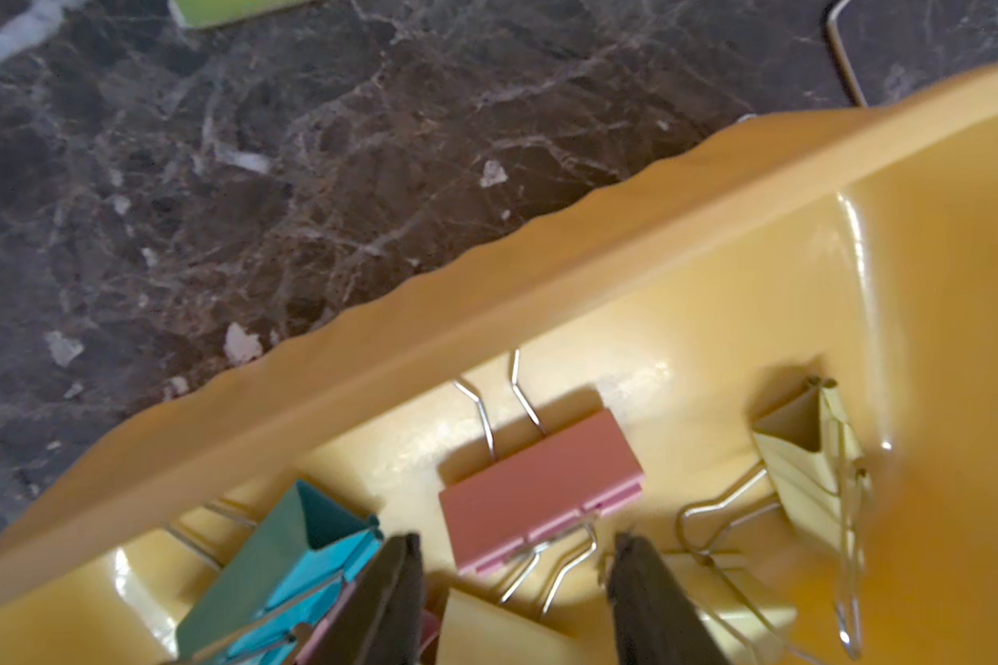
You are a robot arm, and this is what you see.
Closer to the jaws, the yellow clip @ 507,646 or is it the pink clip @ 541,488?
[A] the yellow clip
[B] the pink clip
B
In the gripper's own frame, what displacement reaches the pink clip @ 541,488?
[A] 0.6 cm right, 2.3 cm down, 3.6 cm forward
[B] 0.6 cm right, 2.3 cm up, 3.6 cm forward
A
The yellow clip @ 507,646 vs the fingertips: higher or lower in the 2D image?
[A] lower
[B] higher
A
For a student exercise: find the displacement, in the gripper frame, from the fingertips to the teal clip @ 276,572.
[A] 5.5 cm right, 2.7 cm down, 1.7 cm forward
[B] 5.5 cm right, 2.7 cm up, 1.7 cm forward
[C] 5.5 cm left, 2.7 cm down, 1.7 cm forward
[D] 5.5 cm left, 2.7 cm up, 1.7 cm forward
C
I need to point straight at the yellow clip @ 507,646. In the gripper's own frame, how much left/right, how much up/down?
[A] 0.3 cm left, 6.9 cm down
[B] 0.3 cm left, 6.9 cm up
A
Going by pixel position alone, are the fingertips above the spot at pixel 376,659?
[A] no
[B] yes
B
